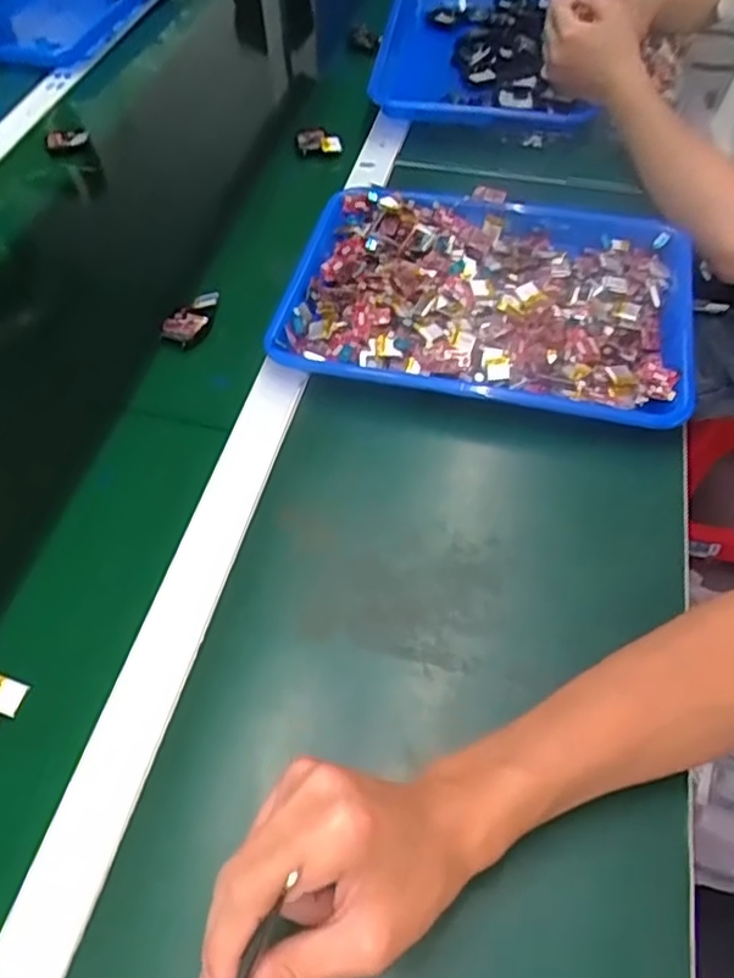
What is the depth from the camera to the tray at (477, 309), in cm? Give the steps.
Edges: (296, 266), (694, 331)
True size across the view ≈ 34.1 cm
Size in pixels = √((694 - 296)² + (331 - 266)²) = 403 px
Focal length ≈ 710 px
Distance from the camera = focal length × true size / size in pixels = 710 × 34.1 / 403 = 60.1 cm
